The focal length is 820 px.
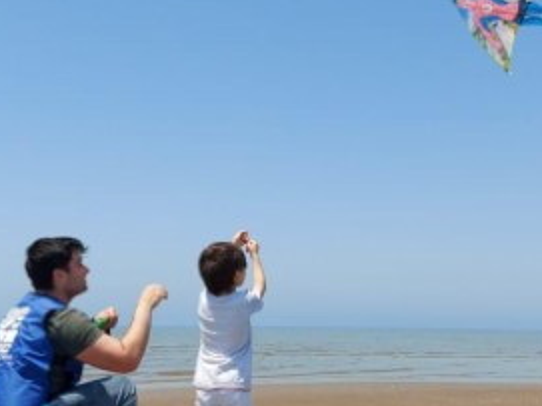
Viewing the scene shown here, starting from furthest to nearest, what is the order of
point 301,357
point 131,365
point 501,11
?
point 301,357
point 501,11
point 131,365

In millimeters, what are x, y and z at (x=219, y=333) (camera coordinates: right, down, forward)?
(-316, 805, 5178)

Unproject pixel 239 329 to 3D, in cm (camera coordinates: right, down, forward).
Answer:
(-19, 78, 519)

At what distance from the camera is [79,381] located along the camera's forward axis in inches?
216

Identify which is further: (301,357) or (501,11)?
(301,357)

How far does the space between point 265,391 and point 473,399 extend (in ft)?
14.4

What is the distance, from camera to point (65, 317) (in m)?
4.83

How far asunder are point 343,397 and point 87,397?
11.3 meters

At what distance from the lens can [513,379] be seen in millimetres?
22491

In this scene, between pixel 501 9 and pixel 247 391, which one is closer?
pixel 247 391

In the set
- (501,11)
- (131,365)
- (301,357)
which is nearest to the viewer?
(131,365)

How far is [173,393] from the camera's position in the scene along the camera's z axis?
16335 millimetres

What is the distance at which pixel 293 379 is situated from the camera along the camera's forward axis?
2208 centimetres

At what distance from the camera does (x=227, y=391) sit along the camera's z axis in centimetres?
518

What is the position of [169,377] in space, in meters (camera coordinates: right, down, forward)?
(-2.55, 4.40, 21.29)

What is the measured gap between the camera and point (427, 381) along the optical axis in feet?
70.4

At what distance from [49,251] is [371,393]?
12.9m

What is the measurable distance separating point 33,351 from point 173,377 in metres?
16.9

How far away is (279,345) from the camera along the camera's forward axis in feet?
169

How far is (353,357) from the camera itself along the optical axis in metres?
37.9

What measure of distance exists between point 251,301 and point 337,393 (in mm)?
12226

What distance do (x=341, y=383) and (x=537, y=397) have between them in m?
5.80

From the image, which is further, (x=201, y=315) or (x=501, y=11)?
(x=501, y=11)
